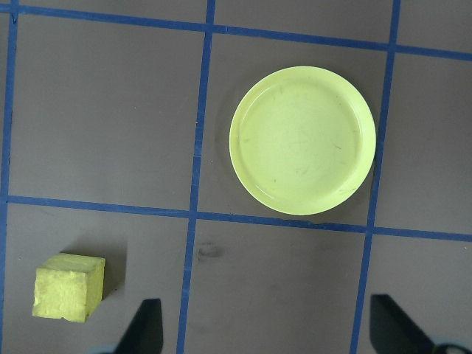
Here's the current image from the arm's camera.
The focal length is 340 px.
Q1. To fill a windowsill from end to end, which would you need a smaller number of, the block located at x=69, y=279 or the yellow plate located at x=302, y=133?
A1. the yellow plate

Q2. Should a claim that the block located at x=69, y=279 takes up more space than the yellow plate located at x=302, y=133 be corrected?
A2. yes

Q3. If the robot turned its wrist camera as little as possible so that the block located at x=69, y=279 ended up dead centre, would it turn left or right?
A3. left

